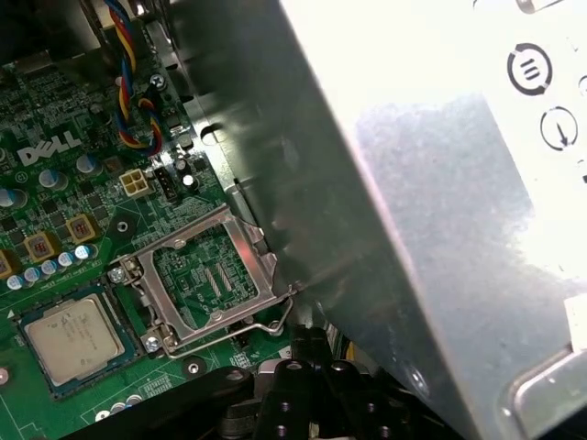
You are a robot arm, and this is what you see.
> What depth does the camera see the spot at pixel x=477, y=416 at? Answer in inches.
1.7
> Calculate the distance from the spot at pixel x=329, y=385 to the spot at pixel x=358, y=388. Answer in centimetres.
0.9
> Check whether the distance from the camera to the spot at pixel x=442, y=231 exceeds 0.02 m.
Yes
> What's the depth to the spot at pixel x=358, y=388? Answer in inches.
3.9
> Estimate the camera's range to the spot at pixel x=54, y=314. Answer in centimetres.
15.8
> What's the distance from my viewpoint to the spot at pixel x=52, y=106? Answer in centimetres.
16.5
